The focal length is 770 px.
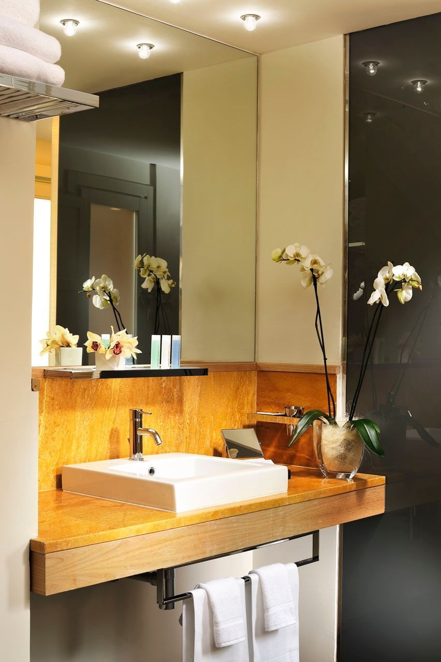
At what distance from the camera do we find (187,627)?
2041 mm

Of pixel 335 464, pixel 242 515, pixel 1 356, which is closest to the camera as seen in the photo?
pixel 1 356

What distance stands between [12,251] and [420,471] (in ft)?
5.09

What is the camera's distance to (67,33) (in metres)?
2.32

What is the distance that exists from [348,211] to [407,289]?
1.39ft

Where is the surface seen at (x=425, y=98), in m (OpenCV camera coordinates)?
(0.68, -0.77, 2.52)

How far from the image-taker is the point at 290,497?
225 cm

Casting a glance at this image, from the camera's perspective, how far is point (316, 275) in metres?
2.61

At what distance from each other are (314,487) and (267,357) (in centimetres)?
66

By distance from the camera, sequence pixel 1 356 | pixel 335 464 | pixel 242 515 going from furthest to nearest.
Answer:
1. pixel 335 464
2. pixel 242 515
3. pixel 1 356

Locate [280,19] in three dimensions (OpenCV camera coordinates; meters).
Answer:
(0.20, -1.06, 2.60)

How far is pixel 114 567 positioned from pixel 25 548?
23 cm

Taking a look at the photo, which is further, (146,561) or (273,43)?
(273,43)

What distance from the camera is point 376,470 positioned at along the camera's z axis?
8.66 ft

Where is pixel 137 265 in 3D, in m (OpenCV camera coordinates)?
(-0.27, -0.22, 2.53)

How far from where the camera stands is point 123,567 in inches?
72.4

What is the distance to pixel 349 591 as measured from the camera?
8.73 feet

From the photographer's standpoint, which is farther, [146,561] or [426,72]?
[426,72]

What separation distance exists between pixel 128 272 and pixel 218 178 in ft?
1.94

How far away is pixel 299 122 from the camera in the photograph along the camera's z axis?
9.30ft

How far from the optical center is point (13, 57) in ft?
4.81

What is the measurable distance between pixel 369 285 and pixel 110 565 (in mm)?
1348

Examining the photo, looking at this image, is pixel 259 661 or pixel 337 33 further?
pixel 337 33
